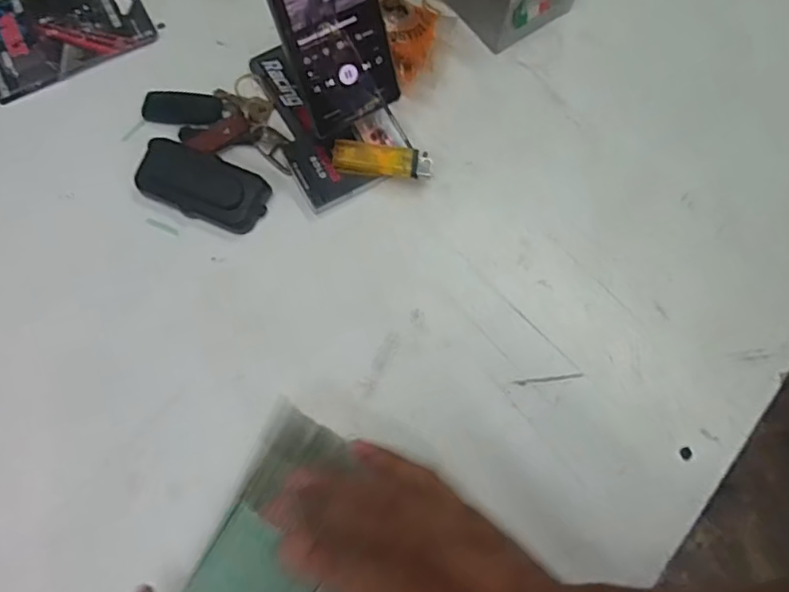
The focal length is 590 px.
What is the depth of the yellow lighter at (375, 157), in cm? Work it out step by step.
Edge pixels: (331, 155), (431, 167)
Real size ≈ 8.2 cm
Size in pixels = √((431 − 331)² + (167 − 155)²) = 101 px
Depth = focal length × real size ÷ size in pixels = 590 × 8.2 ÷ 101 = 47.9 cm
